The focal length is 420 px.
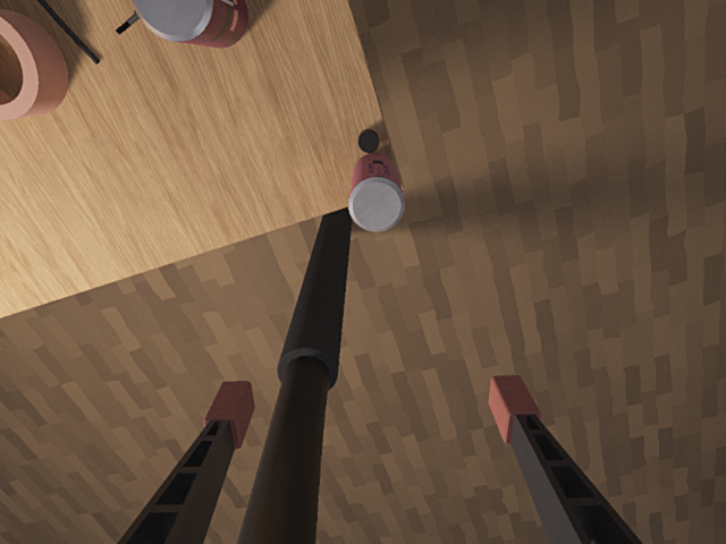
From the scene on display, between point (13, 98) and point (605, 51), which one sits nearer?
point (13, 98)

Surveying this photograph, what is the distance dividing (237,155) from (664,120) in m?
1.190

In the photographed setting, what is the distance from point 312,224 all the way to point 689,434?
164.6 centimetres

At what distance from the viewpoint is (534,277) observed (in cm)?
135.4

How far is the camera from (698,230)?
1283 millimetres

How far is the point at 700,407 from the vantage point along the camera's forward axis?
5.184ft

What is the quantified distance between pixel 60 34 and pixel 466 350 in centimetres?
134.0

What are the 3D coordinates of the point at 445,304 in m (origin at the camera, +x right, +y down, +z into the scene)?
(0.271, 0.106, 1.399)

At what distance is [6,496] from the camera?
1.820 meters

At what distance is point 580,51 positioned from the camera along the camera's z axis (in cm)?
108.0

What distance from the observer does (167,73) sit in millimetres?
471

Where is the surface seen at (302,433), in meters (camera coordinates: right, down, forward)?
(-0.066, 0.176, 0.463)

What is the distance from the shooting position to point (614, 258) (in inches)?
52.16

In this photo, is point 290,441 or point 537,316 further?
point 537,316

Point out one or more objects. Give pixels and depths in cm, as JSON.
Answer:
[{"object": "bolt", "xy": [127, 23], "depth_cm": 44.4}, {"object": "can", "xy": [376, 193], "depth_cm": 39.1}, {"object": "cylinder", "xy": [368, 141], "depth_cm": 48.0}]

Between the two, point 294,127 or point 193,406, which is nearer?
point 294,127

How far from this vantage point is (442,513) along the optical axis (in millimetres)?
1848

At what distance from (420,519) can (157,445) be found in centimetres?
115.4
